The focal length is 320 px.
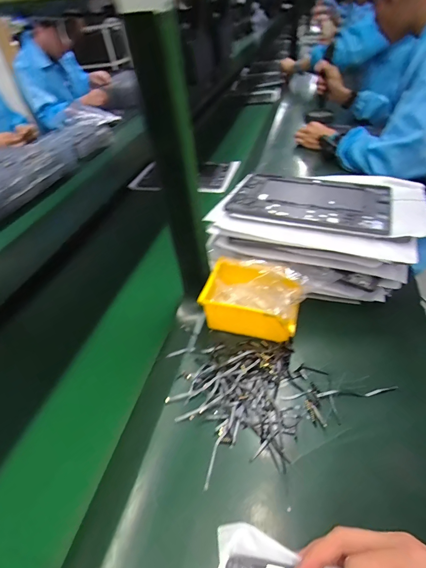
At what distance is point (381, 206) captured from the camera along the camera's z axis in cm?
51.7

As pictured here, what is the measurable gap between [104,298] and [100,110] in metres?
0.950

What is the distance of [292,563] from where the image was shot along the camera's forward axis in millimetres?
291

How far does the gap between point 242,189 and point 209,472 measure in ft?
1.490

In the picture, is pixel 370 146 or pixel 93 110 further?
pixel 93 110

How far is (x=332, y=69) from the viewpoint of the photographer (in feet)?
3.358

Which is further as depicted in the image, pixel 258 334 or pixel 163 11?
pixel 258 334

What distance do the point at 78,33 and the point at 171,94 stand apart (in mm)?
1906

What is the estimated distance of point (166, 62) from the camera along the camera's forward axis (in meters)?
0.328

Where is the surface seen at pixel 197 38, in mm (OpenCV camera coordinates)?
(-58, -929, 1206)

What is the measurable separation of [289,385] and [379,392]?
115 mm

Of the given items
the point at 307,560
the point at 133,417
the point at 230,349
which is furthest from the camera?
the point at 230,349

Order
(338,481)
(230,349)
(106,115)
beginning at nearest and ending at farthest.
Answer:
(338,481) → (230,349) → (106,115)

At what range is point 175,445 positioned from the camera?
1.262 ft

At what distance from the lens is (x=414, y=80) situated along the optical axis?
69.7 cm

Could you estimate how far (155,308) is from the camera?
1.712 feet

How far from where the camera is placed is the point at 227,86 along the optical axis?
160.7 centimetres

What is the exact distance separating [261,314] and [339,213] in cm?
21.3

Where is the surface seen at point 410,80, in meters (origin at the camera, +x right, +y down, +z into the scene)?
(0.442, -0.456, 0.715)

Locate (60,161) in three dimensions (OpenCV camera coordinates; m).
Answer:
(-0.488, -0.390, 1.016)

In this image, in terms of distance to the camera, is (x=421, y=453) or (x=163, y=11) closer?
(x=163, y=11)

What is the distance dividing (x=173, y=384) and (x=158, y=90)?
364 millimetres

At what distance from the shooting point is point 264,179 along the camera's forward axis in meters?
0.617
